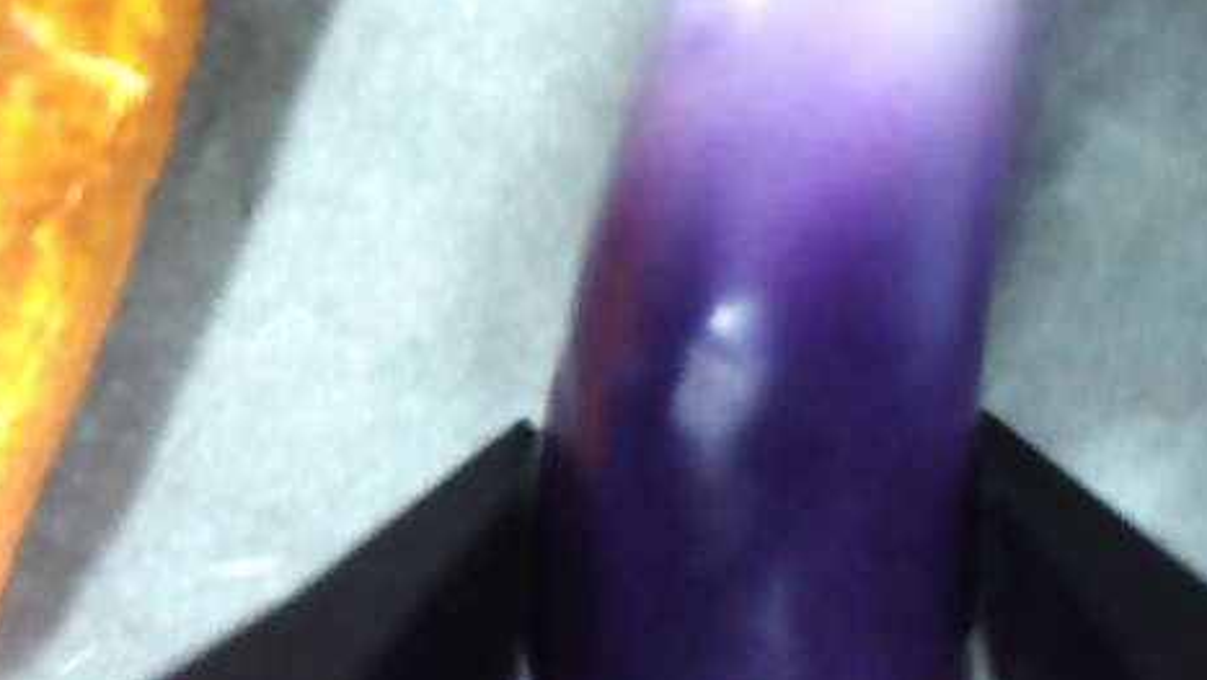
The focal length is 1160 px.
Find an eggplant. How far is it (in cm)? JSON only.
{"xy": [779, 412], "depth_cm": 9.2}
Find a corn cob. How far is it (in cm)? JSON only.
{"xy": [3, 156], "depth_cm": 10.8}
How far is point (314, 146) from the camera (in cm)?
13.5
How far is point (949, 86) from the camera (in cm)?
9.7
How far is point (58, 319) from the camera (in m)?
0.121
